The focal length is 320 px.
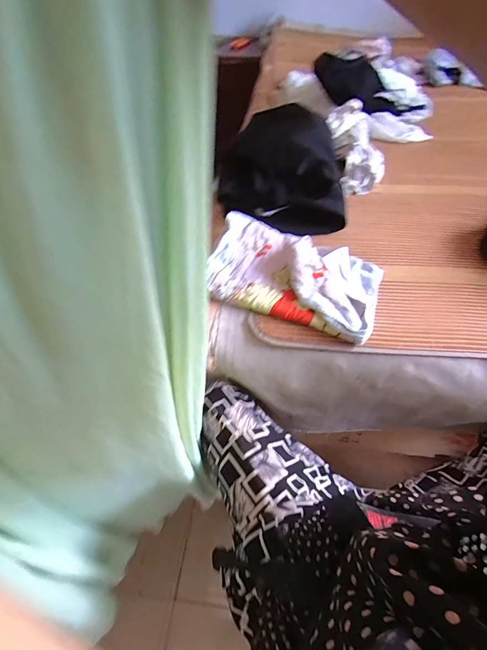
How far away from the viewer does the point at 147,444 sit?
1.109ft

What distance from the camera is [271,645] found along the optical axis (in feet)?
1.009

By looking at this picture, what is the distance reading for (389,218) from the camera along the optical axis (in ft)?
2.344

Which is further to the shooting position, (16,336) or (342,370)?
(342,370)

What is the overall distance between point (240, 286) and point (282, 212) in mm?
230

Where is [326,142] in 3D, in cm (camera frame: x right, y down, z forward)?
(17.5, -38.1, 69.8)

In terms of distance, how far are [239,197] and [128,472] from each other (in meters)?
0.569

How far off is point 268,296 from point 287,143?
359 mm

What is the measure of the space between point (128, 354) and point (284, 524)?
0.311 m

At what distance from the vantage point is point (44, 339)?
22.6cm

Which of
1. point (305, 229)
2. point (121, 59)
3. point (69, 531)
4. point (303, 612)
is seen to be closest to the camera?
point (121, 59)

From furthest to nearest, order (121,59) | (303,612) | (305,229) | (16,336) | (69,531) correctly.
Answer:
(305,229) > (69,531) > (303,612) > (16,336) > (121,59)

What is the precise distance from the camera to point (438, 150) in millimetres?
881

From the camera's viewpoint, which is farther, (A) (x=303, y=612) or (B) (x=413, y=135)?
(B) (x=413, y=135)

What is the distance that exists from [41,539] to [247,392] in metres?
0.341

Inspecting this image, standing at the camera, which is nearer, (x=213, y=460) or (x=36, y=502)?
(x=36, y=502)

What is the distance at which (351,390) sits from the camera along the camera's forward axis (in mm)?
512

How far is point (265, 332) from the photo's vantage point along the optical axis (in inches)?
20.54

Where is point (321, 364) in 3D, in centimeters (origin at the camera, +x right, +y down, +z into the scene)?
(12.5, 6.4, 50.8)

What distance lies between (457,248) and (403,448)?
0.487 meters

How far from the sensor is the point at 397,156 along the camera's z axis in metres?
0.878

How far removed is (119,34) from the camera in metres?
0.151

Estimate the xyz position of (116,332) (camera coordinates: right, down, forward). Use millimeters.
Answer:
(-89, 5, 228)
